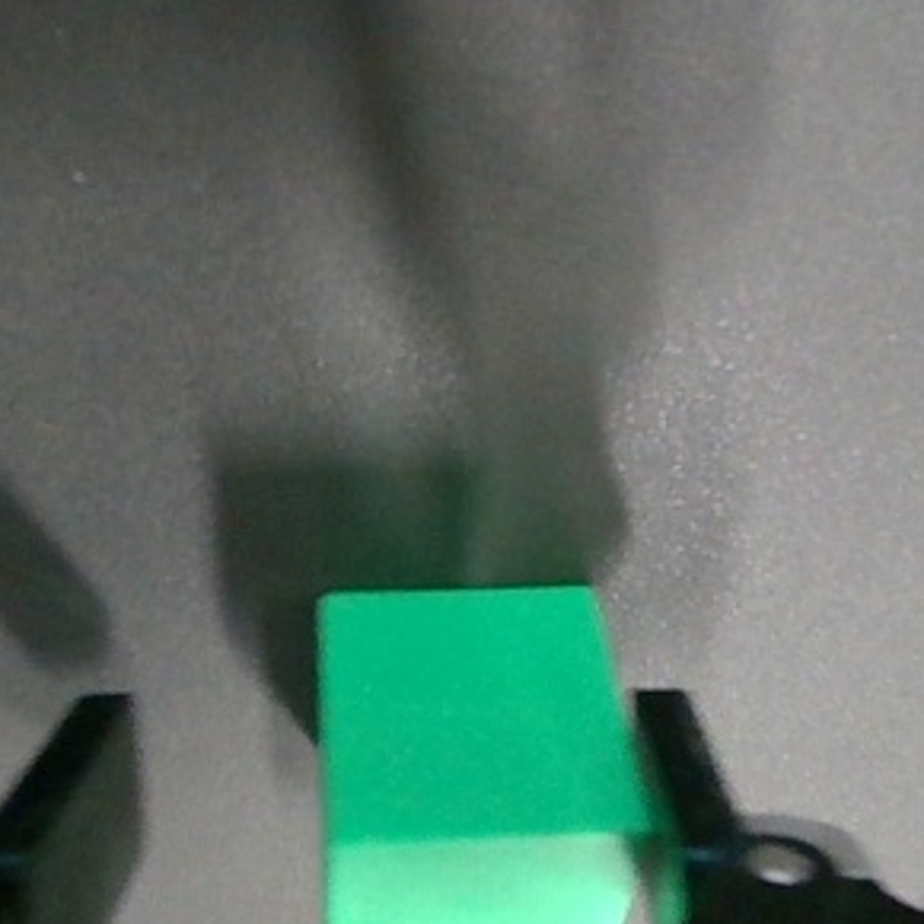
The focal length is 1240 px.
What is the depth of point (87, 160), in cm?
11.4
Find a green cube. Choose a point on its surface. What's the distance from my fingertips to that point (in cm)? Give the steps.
Where the fingertips would meet: at (387, 802), depth ≈ 16.4 cm
Green cube: at (466, 785), depth ≈ 13.5 cm
Forward = object depth - fingertip depth = 13.5 - 16.4 = -2.9 cm
Right of the fingertips ≈ 1.0 cm
Down from the fingertips ≈ -1.3 cm
Distance = sqrt(forward^2 + right^2 + down^2) = sqrt((-2.9)^2 + 1.0^2 + (-1.3)^2) = 3.3 cm
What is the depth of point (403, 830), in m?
0.13
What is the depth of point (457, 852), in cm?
13.0
